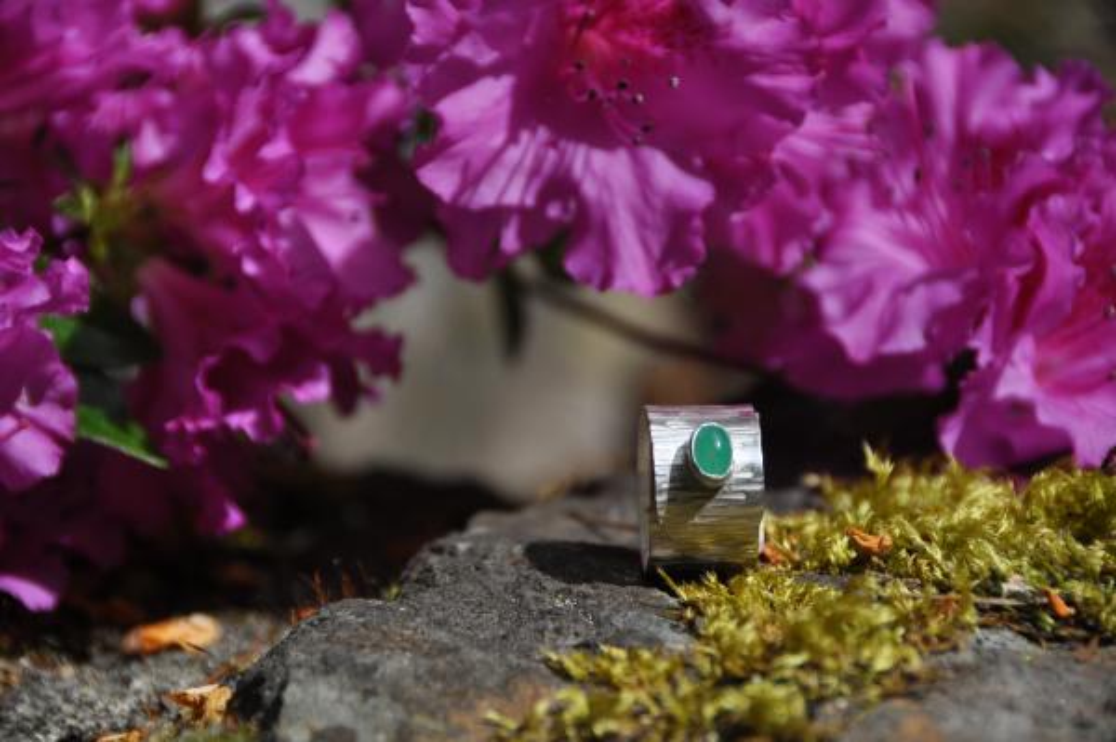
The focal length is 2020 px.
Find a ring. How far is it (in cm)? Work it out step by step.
Location: (700, 488)
Edges: (698, 568), (700, 408)
Apparent span = √((700 − 698)² + (568 − 408)²) = 160 px
Real span ≈ 1.8 cm
Depth = focal length × real span / apparent span = 2020 × 1.8 / 160 = 22.7 cm
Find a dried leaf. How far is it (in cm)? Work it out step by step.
Location: (173, 635)
Edges: (121, 644), (220, 627)
Apparent span = √((220 − 121)² + (644 − 627)²) = 100 px
Real span ≈ 1.3 cm
Depth = focal length × real span / apparent span = 2020 × 1.3 / 100 = 26.3 cm
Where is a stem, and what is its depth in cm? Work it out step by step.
Location: (633, 328)
Edges: (523, 285), (765, 374)
Apparent span = √((765 − 523)² + (374 − 285)²) = 258 px
Real span ≈ 4.5 cm
Depth = focal length × real span / apparent span = 2020 × 4.5 / 258 = 35.2 cm
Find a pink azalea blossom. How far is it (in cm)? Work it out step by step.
Location: (917, 207)
Edges: (795, 374), (1066, 69)
Apparent span = √((1066 − 795)² + (374 − 69)²) = 408 px
Real span ≈ 5.5 cm
Depth = focal length × real span / apparent span = 2020 × 5.5 / 408 = 27.2 cm
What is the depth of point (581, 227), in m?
0.258
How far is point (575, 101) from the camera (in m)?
0.260
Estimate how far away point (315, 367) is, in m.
0.269
